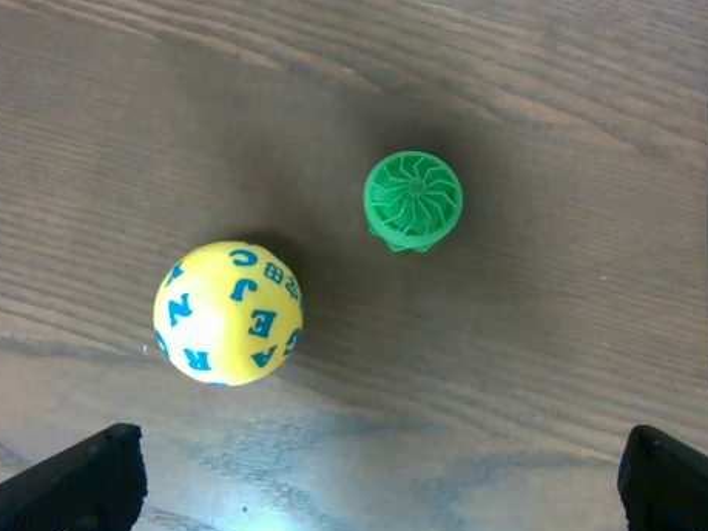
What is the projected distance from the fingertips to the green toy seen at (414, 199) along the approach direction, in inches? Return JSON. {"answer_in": 7.0}
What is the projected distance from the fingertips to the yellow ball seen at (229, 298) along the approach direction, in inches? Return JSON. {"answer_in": 4.3}
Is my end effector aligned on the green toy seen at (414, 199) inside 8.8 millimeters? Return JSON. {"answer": false}
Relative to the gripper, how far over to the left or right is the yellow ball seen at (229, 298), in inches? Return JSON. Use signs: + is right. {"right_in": -2.3}
